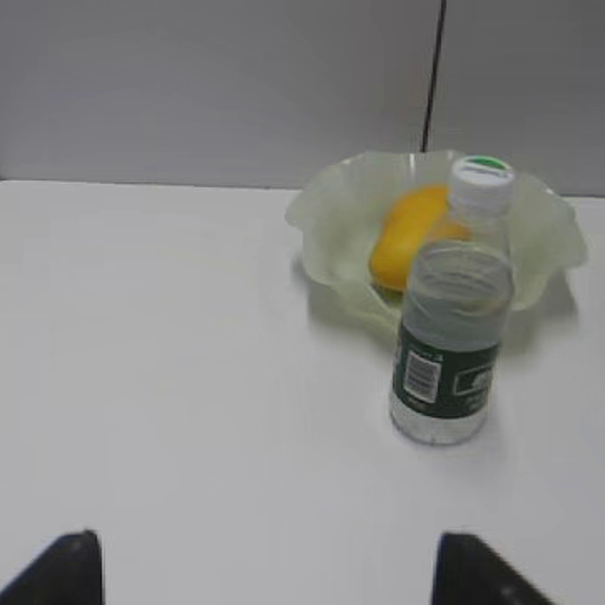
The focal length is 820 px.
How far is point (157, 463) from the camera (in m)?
0.494
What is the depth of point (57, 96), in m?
0.691
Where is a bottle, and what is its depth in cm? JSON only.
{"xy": [460, 288], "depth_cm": 43.3}
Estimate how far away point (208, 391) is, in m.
0.540
